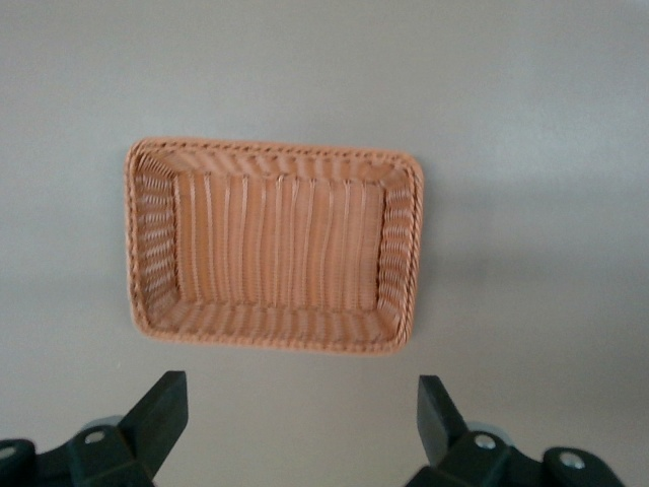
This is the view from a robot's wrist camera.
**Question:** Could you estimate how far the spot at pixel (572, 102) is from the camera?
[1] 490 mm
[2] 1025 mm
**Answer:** 1

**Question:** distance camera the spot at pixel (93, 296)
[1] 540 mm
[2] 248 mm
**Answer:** 1

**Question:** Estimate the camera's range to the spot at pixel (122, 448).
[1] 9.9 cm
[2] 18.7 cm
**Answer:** 1

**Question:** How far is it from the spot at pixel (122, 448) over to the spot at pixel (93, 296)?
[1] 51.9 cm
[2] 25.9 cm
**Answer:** 1

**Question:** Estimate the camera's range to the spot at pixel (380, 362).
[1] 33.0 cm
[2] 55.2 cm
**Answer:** 2

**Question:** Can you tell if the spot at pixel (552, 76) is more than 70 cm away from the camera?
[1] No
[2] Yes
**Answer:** 1

